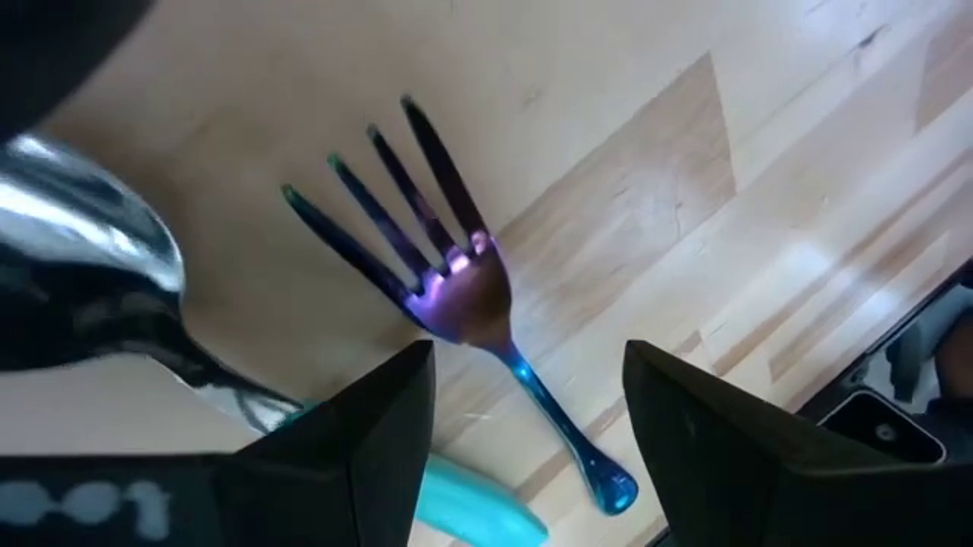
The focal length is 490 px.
(1) Which way, and how far, should the hand shift sideways to be centered on the fork? Report lengths in centimeters. Return JSON. Count left as positive.
Solution: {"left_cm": 1.7}
(2) For the gripper to line up with the fork, what vertical move in the gripper's frame is needed? Report lengths in centimeters. Return JSON. Count down as positive.
Solution: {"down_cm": -1.3}
